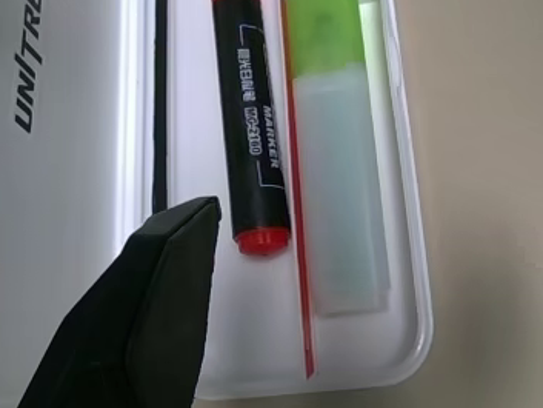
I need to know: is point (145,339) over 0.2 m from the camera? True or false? false
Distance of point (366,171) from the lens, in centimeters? ~19.4 cm
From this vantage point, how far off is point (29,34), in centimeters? ~17.3 cm
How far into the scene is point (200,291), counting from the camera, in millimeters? ~113 mm
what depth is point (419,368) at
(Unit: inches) ~7.1 in
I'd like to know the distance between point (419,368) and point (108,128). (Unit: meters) ~0.124 m
